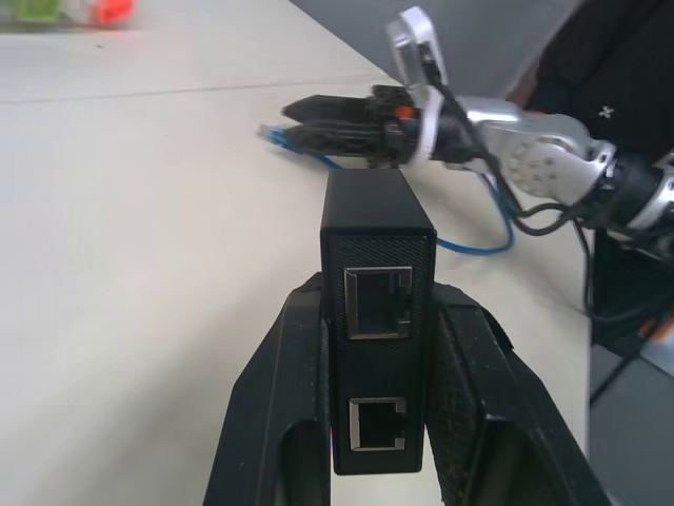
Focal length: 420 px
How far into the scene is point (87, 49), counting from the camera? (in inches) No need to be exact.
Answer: Roughly 14 in.
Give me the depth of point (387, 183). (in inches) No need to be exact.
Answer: Roughly 4 in.
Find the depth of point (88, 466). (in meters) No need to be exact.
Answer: Roughly 0.16 m.
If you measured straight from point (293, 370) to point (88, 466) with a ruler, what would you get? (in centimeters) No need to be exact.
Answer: Roughly 14 cm.
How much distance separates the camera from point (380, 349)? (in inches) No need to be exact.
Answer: Roughly 3 in.
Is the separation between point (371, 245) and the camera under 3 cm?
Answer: Nope.
